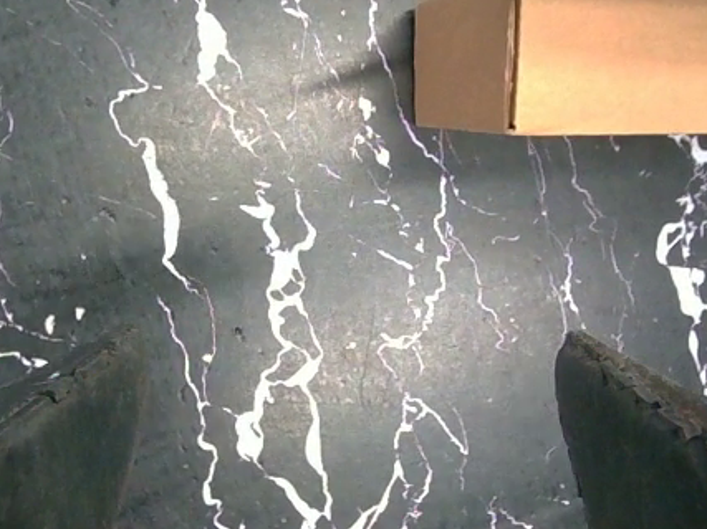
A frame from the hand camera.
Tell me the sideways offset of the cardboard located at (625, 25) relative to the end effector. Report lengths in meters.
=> 0.087 to the right
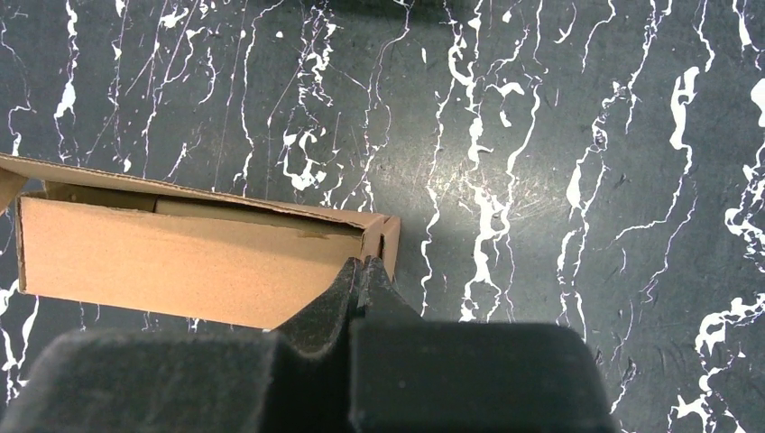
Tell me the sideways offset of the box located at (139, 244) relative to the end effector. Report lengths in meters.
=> 0.108 to the left
